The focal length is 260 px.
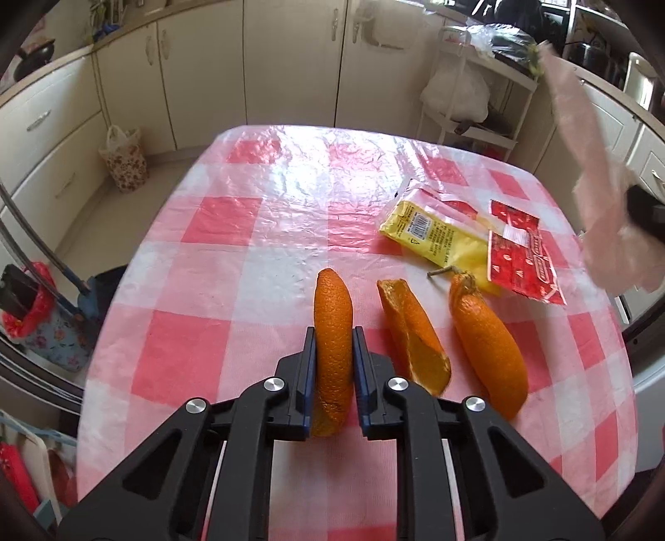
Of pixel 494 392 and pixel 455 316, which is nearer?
pixel 494 392

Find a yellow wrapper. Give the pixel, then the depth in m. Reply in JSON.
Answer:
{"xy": [432, 233], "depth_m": 0.191}

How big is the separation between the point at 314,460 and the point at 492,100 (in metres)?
1.282

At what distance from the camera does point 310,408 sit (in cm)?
7.4

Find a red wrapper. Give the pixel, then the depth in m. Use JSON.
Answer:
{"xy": [523, 257], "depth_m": 0.169}

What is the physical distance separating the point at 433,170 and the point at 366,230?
0.462 ft

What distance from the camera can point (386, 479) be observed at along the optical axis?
91 millimetres

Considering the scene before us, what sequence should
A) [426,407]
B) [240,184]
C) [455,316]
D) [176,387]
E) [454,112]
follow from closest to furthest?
[426,407] < [176,387] < [455,316] < [240,184] < [454,112]

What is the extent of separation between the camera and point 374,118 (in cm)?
88.8

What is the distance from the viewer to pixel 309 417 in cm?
7.0

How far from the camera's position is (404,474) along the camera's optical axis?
0.151ft

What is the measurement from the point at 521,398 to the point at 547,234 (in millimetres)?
221

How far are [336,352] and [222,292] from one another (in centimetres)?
8.2

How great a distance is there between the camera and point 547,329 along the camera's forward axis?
0.148 meters

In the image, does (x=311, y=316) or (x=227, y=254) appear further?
(x=227, y=254)

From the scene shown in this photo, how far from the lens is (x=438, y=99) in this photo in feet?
2.172

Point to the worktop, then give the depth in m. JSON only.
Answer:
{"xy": [257, 216], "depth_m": 0.188}

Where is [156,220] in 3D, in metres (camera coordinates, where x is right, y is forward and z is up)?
(-0.147, 0.177, 0.043)

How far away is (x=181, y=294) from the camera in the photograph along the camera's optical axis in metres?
0.141

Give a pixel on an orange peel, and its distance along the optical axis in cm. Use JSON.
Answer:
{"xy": [332, 353], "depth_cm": 10.4}

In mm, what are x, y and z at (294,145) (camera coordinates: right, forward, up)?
(-41, 262, 141)
